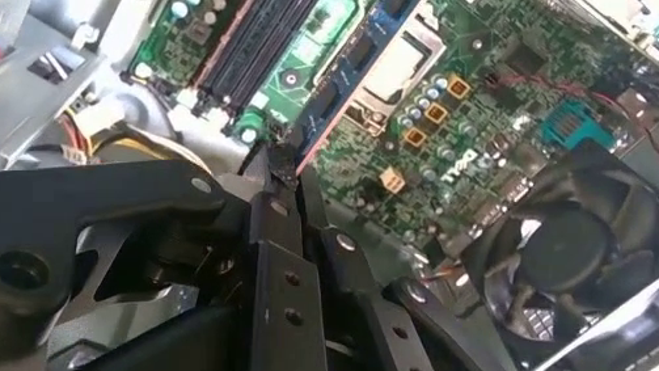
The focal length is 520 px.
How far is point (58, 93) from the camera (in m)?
0.242
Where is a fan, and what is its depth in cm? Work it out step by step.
Pixel: (594, 235)
Opposite edges: (488, 306), (650, 188)
Apparent size = sqrt((650 - 488)^2 + (306 - 188)^2) = 200 px
True size: about 9.0 cm
Distance = focal length * true size / apparent size = 520 * 9.0 / 200 = 23.4 cm
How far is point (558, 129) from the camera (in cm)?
30.4
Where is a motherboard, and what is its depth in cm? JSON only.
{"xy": [477, 30], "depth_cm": 28.6}
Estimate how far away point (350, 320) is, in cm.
9.8
